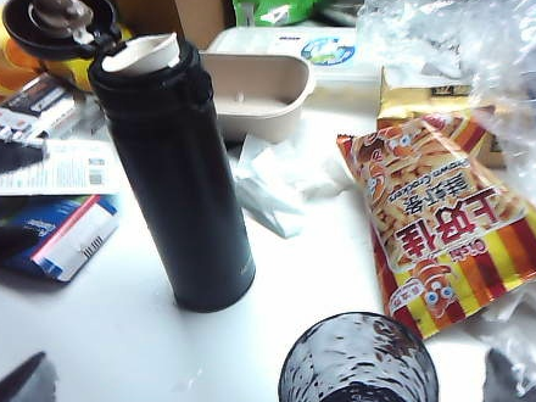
Straight-line range from the fingertips to the cup near (358, 378): 254mm.
